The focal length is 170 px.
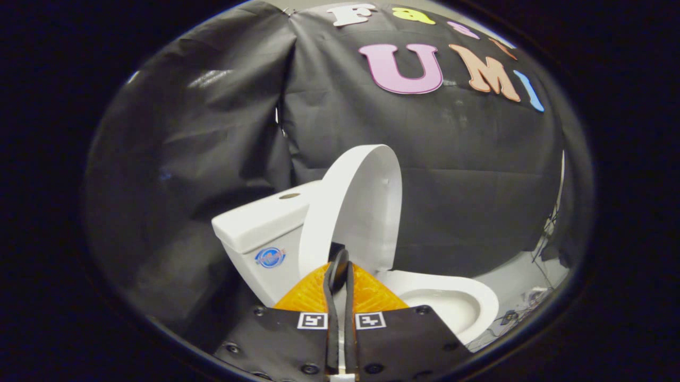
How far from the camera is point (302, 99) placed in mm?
556

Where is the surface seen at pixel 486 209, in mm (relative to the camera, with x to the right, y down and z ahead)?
(521, 48, 476)

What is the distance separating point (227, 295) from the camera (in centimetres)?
27.6

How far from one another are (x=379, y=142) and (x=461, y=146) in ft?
0.924

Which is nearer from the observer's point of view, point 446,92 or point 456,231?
point 446,92

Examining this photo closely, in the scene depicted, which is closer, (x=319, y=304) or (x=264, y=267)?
(x=319, y=304)

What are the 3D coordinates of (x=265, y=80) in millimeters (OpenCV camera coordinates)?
(-264, -455, 413)

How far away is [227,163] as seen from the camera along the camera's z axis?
33.6 cm

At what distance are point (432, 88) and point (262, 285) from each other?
74.1cm

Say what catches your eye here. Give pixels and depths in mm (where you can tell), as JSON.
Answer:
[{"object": "bowl", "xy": [478, 302]}, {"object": "tank", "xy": [260, 225], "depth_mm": 200}, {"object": "lid", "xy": [355, 212]}]

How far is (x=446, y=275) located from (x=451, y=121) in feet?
2.286

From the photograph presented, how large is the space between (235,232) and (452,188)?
0.594 meters

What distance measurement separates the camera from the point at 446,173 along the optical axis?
493 millimetres

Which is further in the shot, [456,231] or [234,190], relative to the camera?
[456,231]

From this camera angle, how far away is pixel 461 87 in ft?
1.234

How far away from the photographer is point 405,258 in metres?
0.612

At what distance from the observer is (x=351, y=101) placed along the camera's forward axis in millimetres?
521

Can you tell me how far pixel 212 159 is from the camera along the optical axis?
0.988 ft
